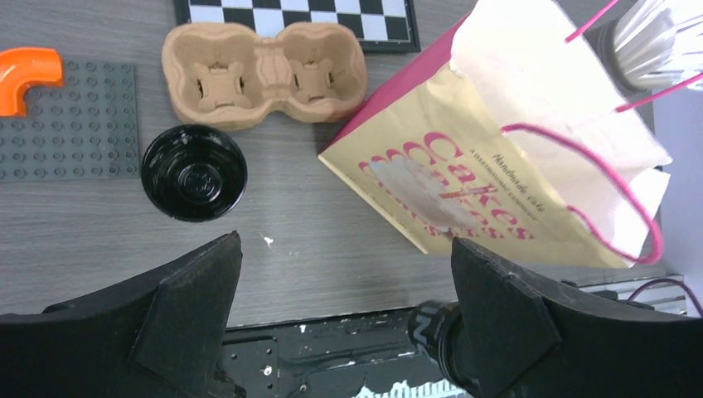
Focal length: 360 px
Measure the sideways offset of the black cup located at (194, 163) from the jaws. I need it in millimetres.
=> left by 171 mm
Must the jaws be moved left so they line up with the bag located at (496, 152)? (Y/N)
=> N
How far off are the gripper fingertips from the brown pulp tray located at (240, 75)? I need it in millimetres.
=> 329 mm
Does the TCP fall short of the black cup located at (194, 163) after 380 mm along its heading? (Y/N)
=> N
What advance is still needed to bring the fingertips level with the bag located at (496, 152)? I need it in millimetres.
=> 103 mm
